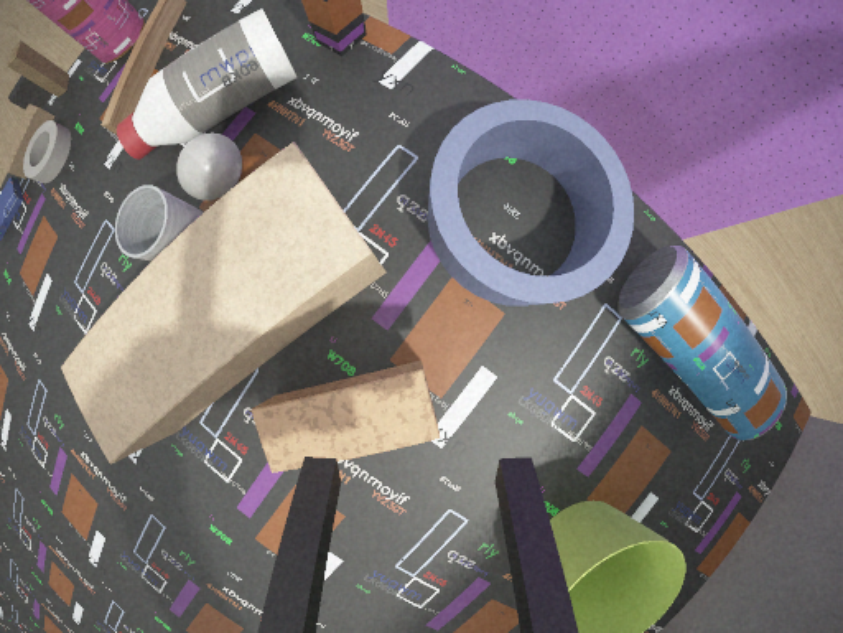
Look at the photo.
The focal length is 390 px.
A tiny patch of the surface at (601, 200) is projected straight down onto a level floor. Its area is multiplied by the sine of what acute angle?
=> 0°
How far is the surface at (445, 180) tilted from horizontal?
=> 0°
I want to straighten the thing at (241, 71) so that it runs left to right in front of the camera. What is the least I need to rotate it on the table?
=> 27°
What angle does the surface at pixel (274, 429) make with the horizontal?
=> 0°
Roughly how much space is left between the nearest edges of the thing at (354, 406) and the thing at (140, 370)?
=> 1.9 centimetres
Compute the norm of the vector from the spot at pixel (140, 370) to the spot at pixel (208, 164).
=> 11.0 centimetres
